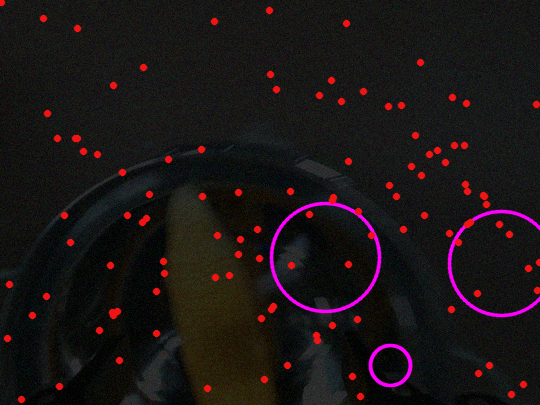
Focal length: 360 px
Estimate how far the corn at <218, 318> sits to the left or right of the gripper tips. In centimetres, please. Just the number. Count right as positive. -1.2
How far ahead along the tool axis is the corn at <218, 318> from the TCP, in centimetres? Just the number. 2.2
